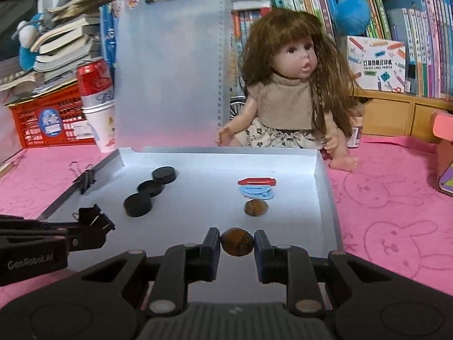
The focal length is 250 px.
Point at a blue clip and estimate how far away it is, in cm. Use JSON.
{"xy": [257, 192], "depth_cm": 27.7}
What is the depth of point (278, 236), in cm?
22.5
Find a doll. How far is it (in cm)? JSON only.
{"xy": [290, 95], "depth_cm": 34.2}
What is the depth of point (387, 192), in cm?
27.2
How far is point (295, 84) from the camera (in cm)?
33.2
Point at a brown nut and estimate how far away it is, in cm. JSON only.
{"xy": [237, 241], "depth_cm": 13.0}
